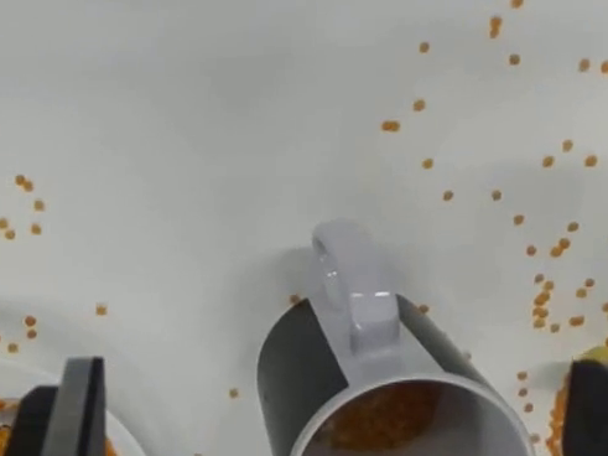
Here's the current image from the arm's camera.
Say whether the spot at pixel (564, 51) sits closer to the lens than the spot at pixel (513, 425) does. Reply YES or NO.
NO.
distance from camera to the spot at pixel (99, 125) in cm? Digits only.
34.5
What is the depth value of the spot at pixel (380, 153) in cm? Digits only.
36.8
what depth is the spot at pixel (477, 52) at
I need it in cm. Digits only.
36.5
